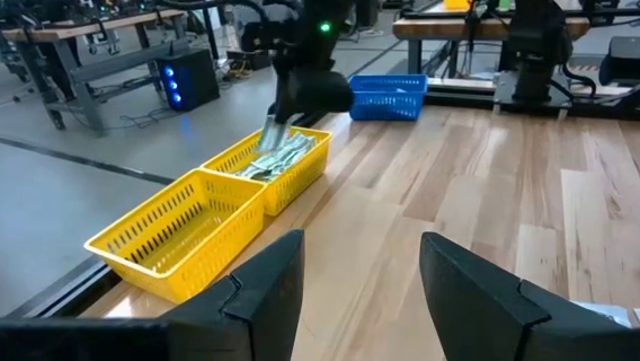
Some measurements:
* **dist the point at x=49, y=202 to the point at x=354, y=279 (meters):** 2.6
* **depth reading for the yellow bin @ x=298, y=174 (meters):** 0.5
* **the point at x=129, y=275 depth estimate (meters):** 0.3
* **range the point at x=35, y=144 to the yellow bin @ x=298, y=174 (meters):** 3.6
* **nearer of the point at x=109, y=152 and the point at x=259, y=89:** point at x=109, y=152
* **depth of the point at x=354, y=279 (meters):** 0.4
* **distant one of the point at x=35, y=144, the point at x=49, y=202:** point at x=35, y=144
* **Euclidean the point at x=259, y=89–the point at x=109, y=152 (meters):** 1.7
